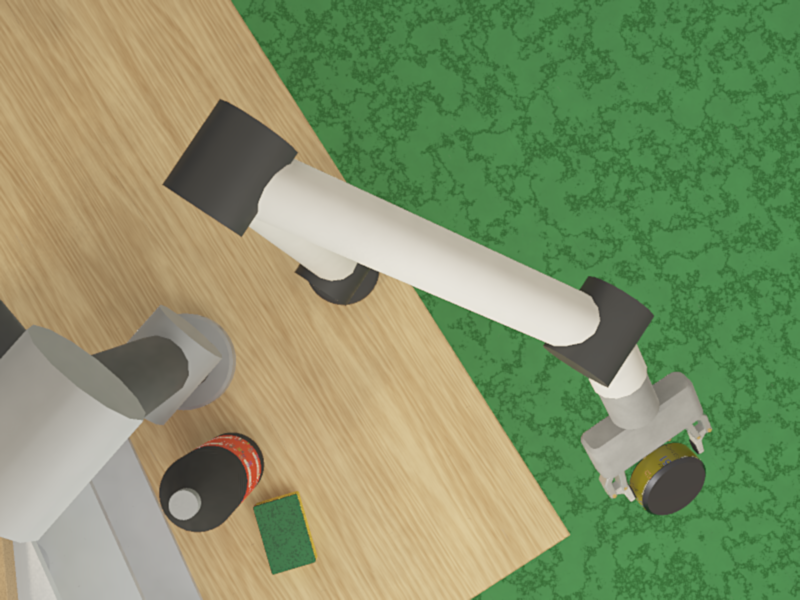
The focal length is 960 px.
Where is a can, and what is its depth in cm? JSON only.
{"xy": [668, 479], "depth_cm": 108.1}
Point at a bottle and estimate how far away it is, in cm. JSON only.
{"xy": [211, 482], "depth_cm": 104.4}
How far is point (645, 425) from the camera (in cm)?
100.4
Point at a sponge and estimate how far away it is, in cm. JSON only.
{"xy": [285, 532], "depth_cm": 127.7}
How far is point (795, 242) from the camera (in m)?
2.267
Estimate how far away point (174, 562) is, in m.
1.293
